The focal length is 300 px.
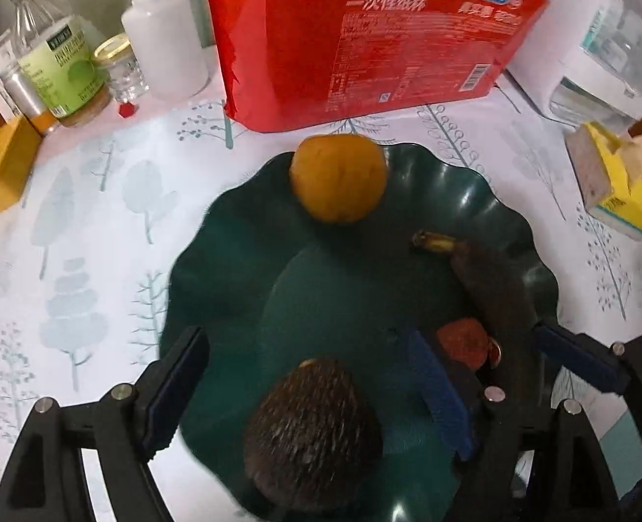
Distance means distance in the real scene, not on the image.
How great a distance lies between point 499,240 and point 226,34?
0.690 feet

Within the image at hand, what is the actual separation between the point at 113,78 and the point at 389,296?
32.0 centimetres

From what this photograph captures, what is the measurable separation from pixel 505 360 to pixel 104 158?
33.4 cm

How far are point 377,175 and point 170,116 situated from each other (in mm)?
201

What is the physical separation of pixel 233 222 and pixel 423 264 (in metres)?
0.115

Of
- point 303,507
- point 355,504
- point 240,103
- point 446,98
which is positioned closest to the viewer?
point 303,507

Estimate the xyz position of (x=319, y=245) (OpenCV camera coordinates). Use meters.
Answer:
(-0.001, -0.009, 0.180)

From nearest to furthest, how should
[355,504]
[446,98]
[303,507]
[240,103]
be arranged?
[303,507]
[355,504]
[240,103]
[446,98]

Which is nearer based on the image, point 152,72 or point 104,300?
point 104,300

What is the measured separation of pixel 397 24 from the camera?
0.450 feet

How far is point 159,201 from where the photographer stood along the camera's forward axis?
19.3cm

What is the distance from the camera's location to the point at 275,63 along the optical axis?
14.9 cm

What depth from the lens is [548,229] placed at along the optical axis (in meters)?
0.203

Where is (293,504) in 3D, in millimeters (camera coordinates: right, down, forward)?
(-9, 96, 90)

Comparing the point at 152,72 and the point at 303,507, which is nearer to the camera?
the point at 303,507

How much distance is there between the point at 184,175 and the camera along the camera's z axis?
7.95 inches

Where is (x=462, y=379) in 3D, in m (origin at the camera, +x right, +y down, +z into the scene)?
(0.043, 0.036, 0.080)

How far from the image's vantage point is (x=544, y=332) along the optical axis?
0.367 feet

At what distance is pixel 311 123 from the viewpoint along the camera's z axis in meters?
0.218

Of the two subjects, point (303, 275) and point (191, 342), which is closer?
point (191, 342)

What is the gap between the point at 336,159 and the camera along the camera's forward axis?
140mm

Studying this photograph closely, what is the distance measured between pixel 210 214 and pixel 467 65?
235 mm

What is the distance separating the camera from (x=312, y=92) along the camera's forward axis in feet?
0.601
